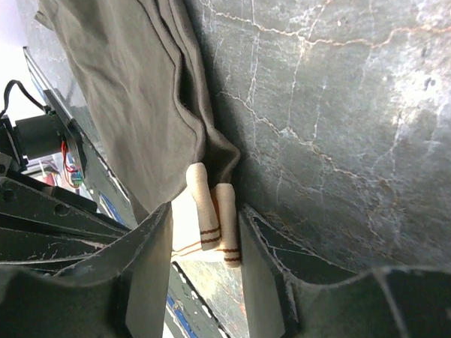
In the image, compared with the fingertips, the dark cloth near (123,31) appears higher.
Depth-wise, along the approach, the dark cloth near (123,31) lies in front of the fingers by 3.3 inches.
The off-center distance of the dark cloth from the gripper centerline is 1.7 inches left.
